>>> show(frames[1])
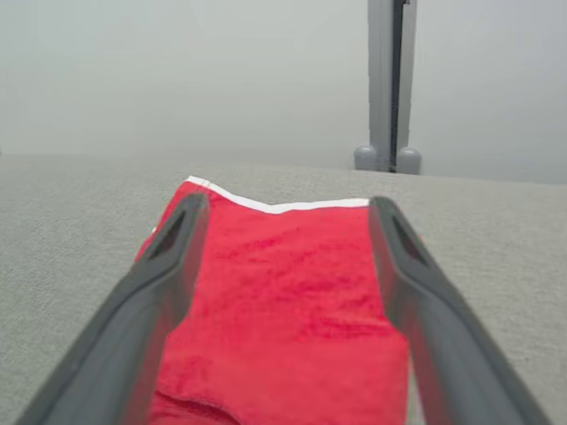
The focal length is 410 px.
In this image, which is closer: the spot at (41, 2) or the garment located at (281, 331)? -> garment located at (281, 331)
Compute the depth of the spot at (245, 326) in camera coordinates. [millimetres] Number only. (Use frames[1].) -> 225
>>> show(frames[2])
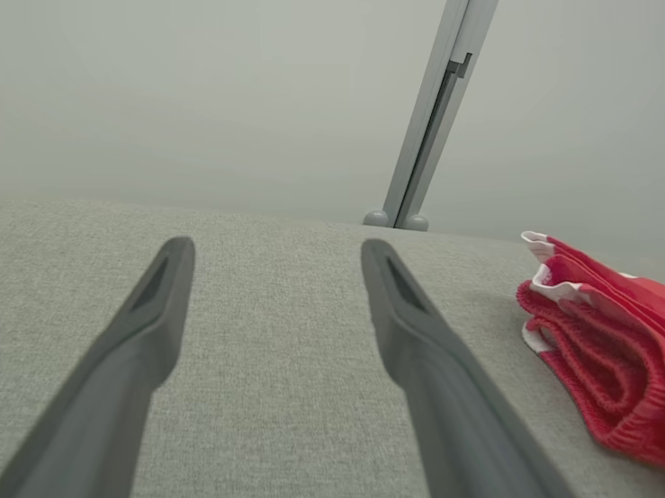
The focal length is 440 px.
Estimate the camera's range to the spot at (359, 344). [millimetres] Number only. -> 275
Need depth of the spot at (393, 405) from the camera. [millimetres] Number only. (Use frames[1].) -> 187
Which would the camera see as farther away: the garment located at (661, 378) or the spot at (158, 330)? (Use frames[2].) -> garment located at (661, 378)
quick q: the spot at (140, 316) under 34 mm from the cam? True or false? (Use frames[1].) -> false
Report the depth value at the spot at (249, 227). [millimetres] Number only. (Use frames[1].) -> 274
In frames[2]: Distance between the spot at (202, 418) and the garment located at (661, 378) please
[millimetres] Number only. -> 226
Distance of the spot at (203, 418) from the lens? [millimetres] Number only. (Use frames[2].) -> 210
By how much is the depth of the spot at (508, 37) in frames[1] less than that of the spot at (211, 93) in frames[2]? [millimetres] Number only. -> 81
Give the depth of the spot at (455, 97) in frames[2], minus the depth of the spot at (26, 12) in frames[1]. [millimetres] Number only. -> -112
